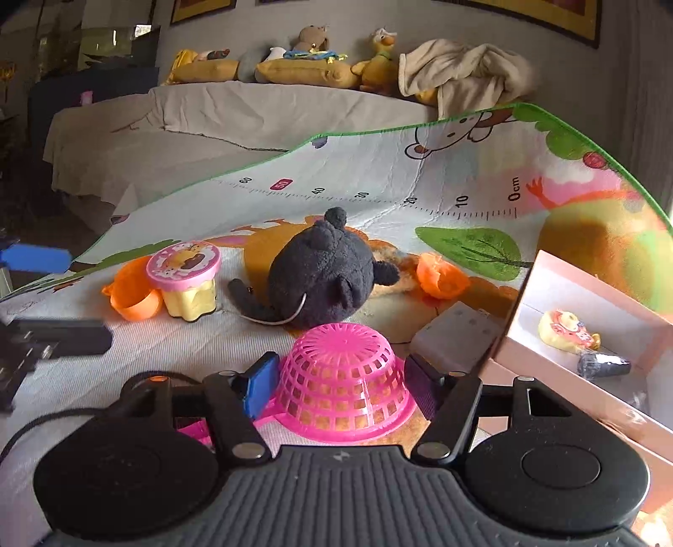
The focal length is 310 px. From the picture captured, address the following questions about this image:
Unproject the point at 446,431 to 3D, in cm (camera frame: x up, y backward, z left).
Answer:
(-3.3, -6.3, -2.4)

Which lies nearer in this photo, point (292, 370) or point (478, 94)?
point (292, 370)

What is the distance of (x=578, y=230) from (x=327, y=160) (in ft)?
1.893

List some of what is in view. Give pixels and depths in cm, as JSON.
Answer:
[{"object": "pink box", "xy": [589, 335], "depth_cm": 23.3}, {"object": "pink basket", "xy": [340, 379], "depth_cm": 11.9}]

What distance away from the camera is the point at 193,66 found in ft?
4.122

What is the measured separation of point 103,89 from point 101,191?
1.093 metres

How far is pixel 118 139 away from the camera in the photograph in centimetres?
109.4

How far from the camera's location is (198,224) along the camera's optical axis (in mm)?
536

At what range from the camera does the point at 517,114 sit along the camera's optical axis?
0.474 meters

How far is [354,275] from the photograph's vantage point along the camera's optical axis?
0.647ft

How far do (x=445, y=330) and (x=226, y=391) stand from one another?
0.181m

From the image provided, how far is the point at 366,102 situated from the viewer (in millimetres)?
948

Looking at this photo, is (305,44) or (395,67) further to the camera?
(305,44)

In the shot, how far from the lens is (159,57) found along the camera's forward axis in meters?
1.508

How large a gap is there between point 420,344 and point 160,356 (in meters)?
0.177

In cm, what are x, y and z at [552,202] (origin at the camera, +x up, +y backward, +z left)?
(11.9, -37.2, -30.8)

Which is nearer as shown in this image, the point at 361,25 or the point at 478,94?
the point at 478,94

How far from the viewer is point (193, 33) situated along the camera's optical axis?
52.40 inches
